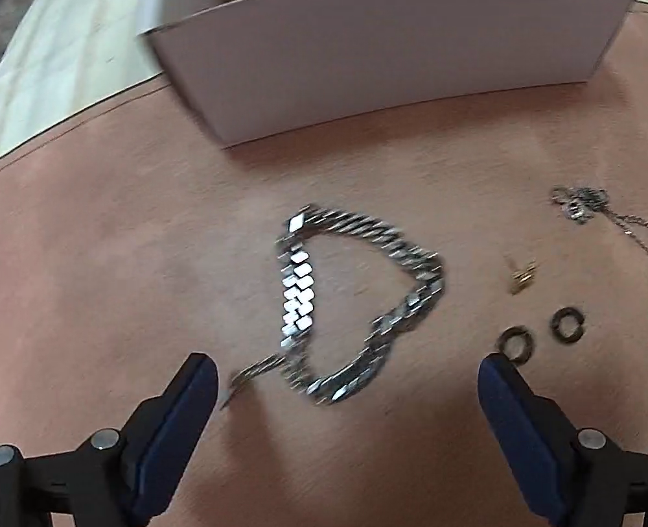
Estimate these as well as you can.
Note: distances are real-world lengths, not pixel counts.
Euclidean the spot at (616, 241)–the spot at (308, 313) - 12.5 centimetres.
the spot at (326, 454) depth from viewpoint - 12.4 centimetres.
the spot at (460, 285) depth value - 13.3 centimetres.
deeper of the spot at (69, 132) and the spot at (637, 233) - The spot at (69, 132).
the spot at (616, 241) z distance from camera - 12.8 centimetres.
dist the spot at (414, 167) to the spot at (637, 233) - 10.1 centimetres.
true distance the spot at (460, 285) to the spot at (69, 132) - 21.4 centimetres.
